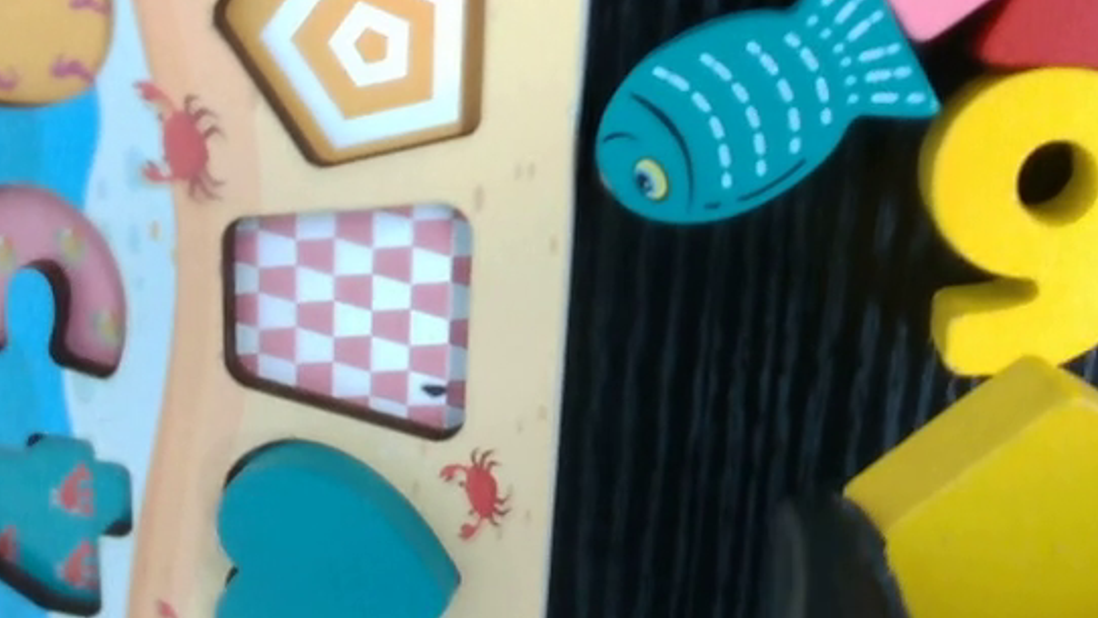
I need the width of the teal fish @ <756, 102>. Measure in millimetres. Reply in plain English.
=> To fit around the teal fish @ <756, 102>, the fingers should spread 22 millimetres.
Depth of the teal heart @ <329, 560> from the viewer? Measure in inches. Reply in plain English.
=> In camera coordinates, the teal heart @ <329, 560> has a depth of 6.8 inches.
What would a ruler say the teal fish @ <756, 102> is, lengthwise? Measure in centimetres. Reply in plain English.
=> In real life, the teal fish @ <756, 102> is about 3.9 centimetres long.
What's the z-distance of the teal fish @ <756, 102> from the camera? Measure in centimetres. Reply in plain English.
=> Looking through the camera, the teal fish @ <756, 102> is about 14.7 centimetres away.
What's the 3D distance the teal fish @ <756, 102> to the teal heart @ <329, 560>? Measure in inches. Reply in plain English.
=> In the real scene, the teal fish @ <756, 102> and the teal heart @ <329, 560> are separated by 3.4 inches, point to point.
